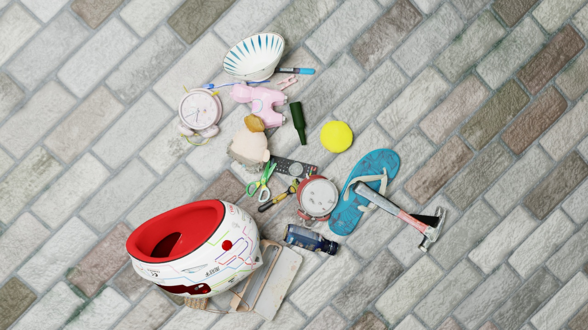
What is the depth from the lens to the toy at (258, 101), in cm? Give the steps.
Edge pixels: (235, 84), (281, 125)
True span across the line of sight ≈ 17.0 cm
Span in pixels = √((281 - 235)² + (125 - 84)²) = 62 px
Focal length ≈ 420 px
Depth = focal length · true span / span in pixels = 420 · 17.0 / 62 = 115.2 cm
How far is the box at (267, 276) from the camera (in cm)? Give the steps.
Edge pixels: (274, 241), (239, 312)
True span across the line of sight ≈ 22.5 cm
Span in pixels = √((274 - 239)² + (312 - 241)²) = 79 px
Depth = focal length · true span / span in pixels = 420 · 22.5 / 79 = 119.6 cm
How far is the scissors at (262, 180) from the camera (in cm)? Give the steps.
Edge pixels: (276, 163), (248, 195)
True span across the line of sight ≈ 12.3 cm
Span in pixels = √((276 - 248)² + (195 - 163)²) = 43 px
Depth = focal length · true span / span in pixels = 420 · 12.3 / 43 = 120.1 cm
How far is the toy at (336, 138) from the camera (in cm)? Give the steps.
Edge pixels: (319, 136), (353, 136)
True span across the line of sight ≈ 9.5 cm
Span in pixels = 353 - 319 = 34 px
Depth = focal length · true span / span in pixels = 420 · 9.5 / 34 = 117.4 cm
